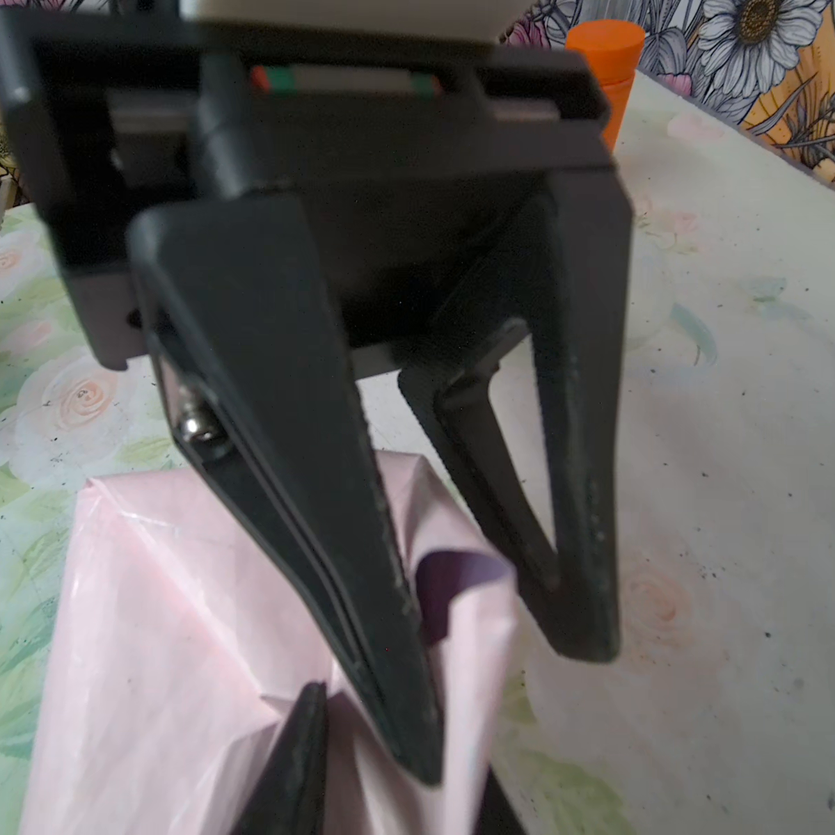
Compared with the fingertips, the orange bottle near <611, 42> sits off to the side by 16.6 centimeters to the right.
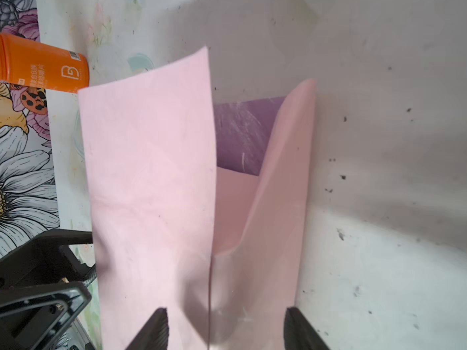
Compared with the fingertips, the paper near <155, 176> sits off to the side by 2.9 centimeters to the left.
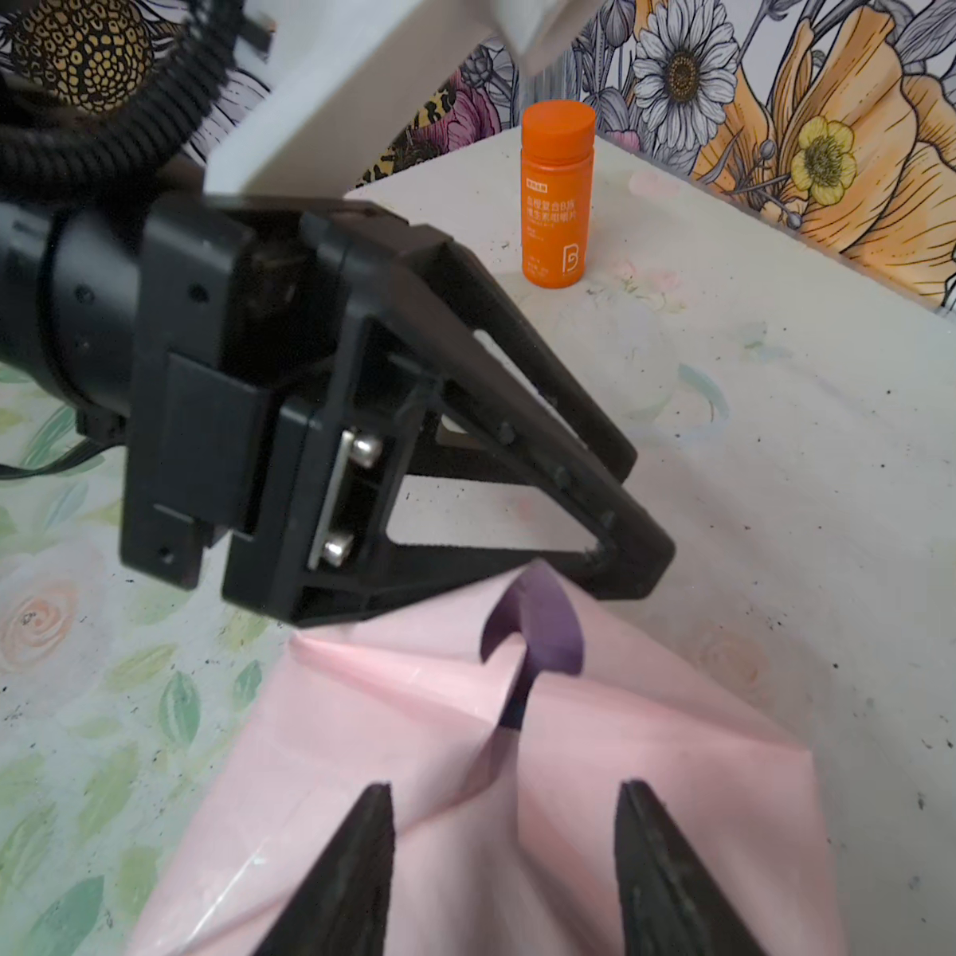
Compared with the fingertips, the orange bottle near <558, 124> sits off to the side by 4.1 centimeters to the right.
